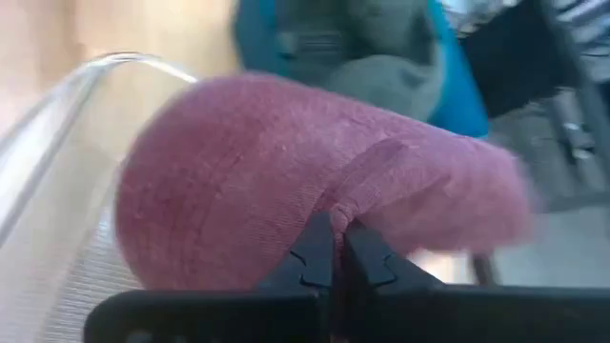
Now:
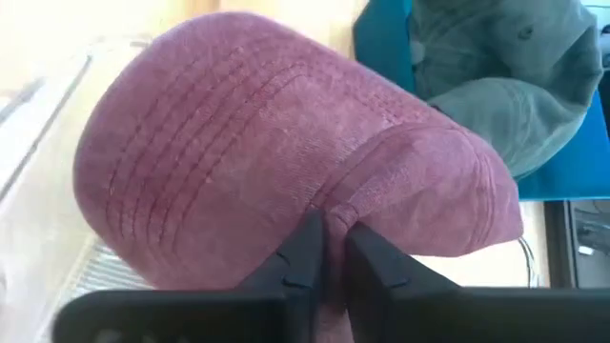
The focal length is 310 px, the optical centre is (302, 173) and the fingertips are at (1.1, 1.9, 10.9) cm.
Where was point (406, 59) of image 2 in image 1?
[278, 50]
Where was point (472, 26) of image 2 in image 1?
[330, 9]
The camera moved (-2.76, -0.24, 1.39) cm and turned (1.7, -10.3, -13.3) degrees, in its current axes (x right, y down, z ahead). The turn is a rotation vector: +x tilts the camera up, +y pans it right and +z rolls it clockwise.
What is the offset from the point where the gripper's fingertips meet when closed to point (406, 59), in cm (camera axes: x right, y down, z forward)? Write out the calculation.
Match in image 1: (278, 50)
Lens distortion: small
Without the rotation = (278, 50) rotated by (-1.7, 10.3, 13.3) degrees = (361, 63)
Parallax in x = 361 - 406 = -45 px
Pixels from centre = 361 - 302 = 59 px
Depth = (focal length × move right - pixels from centre × move ahead) / parallax = (310 × (-2.76) - 59 × 1.39) / (-45) = (-855.6 - 82.01) / (-45) = -937.61 / (-45) = 20.8 cm
Right of the camera = (x - centre x) × depth / focal length = (406 - 302) × 20.8 / 310 = 7.0 cm
Down from the camera = (y - centre y) × depth / focal length = (59 - 173) × 20.8 / 310 = -7.6 cm
From the fingertips = (right, down, depth) - fingertips = (7.0, -7.6, 20.8) - (1.1, 1.9, 10.9) = (5.9, -9.5, 9.9) cm
Between the fingers? no
